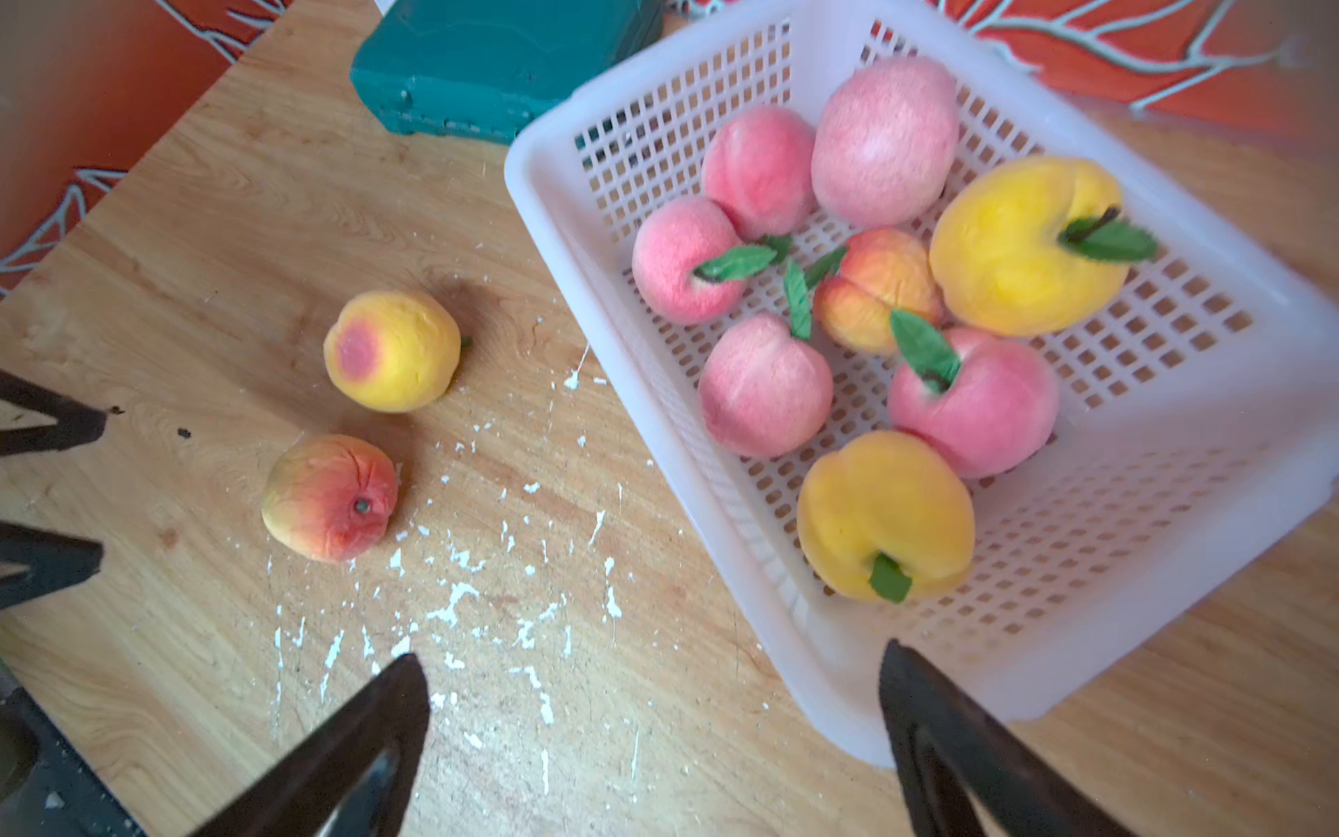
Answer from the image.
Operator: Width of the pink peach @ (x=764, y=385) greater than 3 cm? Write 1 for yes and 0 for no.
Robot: 1
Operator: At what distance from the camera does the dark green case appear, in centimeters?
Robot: about 39.3 cm
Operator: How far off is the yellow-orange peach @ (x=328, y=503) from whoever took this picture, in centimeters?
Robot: about 26.9 cm
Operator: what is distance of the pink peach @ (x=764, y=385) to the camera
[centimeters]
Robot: about 24.5 cm
